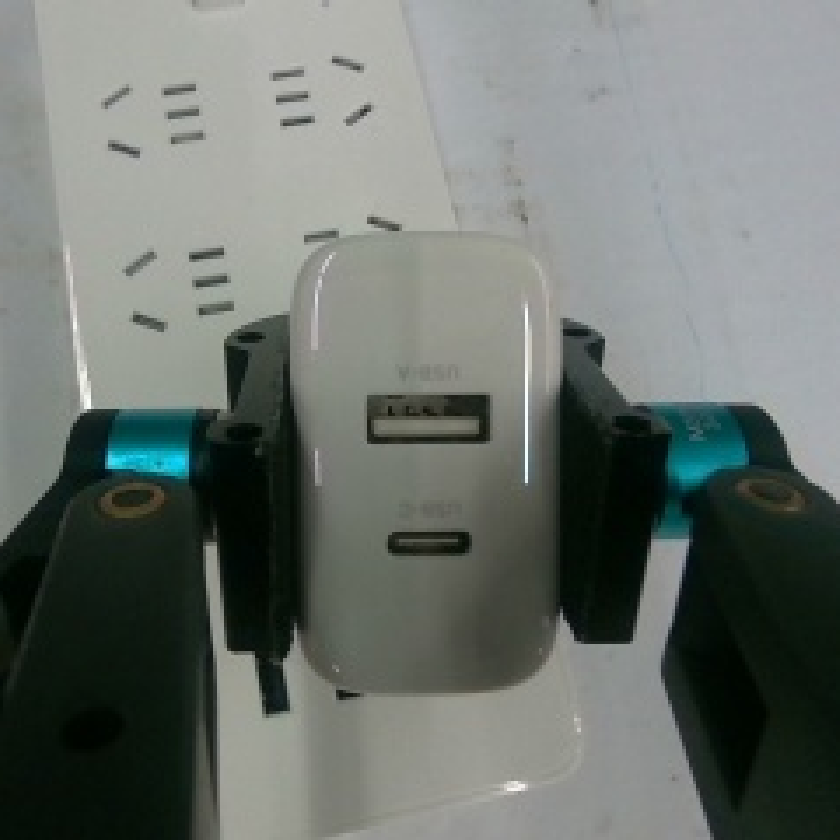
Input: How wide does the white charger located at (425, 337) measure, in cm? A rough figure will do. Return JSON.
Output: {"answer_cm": 3}
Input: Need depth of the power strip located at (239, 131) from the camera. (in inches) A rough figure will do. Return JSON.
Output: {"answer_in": 7}
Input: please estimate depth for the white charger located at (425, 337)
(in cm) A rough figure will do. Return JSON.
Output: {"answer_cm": 10}
